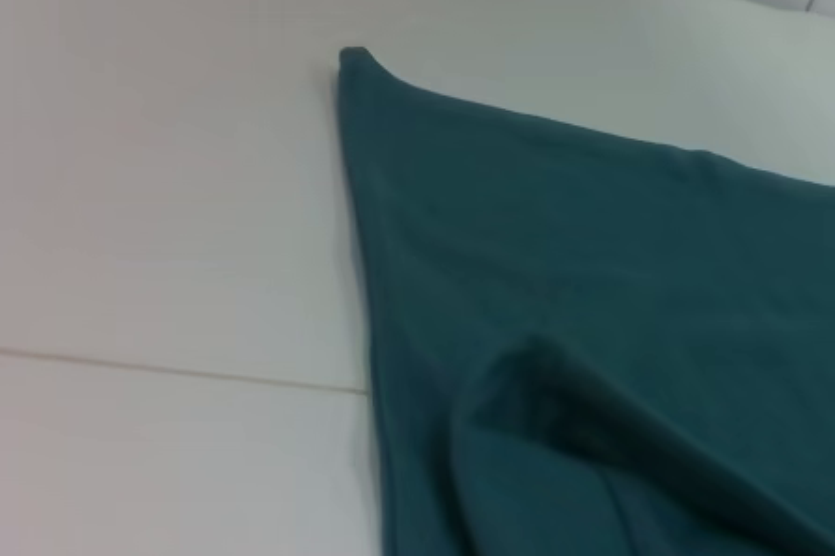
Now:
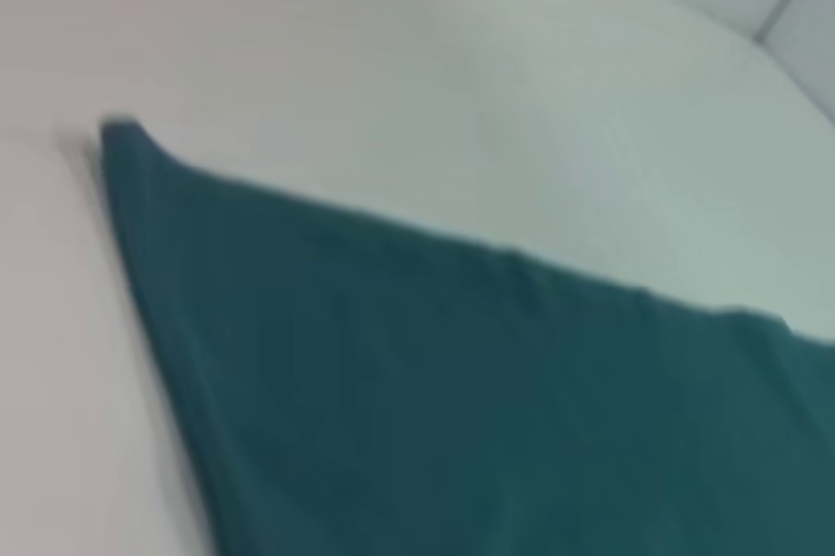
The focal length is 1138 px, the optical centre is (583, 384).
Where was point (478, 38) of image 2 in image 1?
[796, 162]
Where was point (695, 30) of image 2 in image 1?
out of view
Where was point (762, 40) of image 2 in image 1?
out of view
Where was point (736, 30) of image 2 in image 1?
out of view
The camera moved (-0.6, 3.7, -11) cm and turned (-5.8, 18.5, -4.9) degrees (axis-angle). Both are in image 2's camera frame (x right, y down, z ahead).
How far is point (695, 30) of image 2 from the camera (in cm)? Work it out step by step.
Match in image 1: out of view, so can't triangulate
Depth ≈ 112.7 cm
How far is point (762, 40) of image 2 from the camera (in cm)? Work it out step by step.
Match in image 1: out of view, so can't triangulate
Depth ≈ 127.8 cm
